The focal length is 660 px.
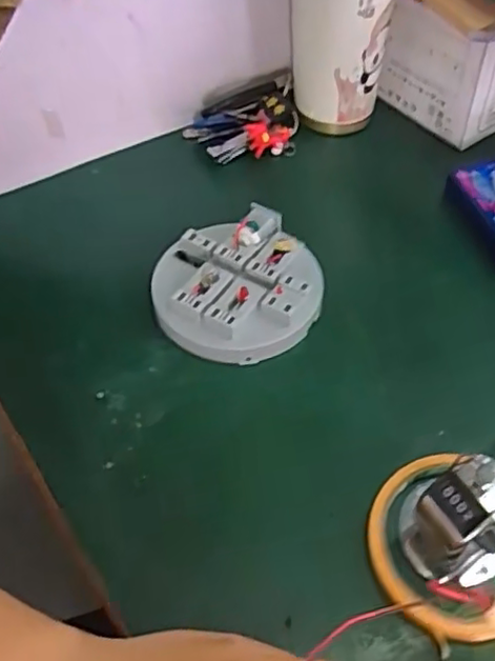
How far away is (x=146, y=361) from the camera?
397 mm

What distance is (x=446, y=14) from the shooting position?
47.5cm

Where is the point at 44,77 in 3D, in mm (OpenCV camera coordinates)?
(-132, -168, 453)

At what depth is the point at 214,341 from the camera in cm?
38.9

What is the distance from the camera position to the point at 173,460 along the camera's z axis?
361 mm

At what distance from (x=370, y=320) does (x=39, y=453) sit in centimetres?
20.7

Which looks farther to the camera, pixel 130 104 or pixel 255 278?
pixel 130 104

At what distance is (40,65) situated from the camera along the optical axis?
1.461 feet

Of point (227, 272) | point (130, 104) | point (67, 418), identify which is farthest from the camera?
point (130, 104)

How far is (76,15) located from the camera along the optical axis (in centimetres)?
43.0

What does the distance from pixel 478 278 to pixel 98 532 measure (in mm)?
284

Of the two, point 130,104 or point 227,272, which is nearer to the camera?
point 227,272

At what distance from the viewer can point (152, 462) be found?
0.360m

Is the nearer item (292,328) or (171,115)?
(292,328)

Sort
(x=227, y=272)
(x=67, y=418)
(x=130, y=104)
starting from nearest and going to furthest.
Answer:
(x=67, y=418) → (x=227, y=272) → (x=130, y=104)

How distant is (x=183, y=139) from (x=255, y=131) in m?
0.067

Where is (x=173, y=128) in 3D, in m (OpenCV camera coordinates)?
(-0.056, -0.159, 0.526)

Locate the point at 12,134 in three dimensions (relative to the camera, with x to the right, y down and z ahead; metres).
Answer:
(-0.158, -0.134, 0.471)

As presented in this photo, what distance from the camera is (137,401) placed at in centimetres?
38.3

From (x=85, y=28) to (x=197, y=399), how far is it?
25.2 centimetres

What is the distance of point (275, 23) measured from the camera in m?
0.527

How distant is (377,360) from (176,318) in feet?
0.397
